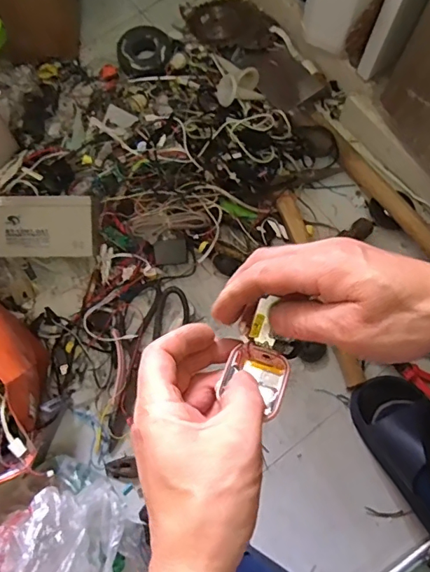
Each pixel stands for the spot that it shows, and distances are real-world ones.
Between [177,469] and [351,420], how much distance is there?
53.9 cm

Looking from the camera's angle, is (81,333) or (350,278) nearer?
(350,278)

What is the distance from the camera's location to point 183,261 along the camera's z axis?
0.76 meters

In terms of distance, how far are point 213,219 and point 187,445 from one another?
1.811 feet

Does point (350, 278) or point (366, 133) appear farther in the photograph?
point (366, 133)

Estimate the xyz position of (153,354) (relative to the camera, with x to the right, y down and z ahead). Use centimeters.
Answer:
(-3.7, 4.2, 28.1)

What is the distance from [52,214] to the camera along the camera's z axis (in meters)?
0.72

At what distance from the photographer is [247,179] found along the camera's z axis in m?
0.78

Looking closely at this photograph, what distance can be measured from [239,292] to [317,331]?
55 mm

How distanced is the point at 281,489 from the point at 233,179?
491 mm

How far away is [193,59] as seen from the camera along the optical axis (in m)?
0.86

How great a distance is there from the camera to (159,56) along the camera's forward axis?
831 mm

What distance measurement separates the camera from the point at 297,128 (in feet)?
2.59

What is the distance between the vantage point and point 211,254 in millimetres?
770

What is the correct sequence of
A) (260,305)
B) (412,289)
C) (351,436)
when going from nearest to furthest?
(412,289)
(260,305)
(351,436)

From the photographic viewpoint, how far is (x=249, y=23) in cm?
88.2

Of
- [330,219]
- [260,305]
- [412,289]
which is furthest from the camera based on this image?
[330,219]

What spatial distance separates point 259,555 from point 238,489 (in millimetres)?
515

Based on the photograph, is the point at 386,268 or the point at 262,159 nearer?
the point at 386,268

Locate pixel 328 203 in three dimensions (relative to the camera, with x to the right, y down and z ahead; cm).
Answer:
(19.4, -14.3, 79.7)

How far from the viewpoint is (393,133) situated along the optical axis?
750 mm

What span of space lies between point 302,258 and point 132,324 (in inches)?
20.60

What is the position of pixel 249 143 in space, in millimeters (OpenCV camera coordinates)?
(57, -235, 765)
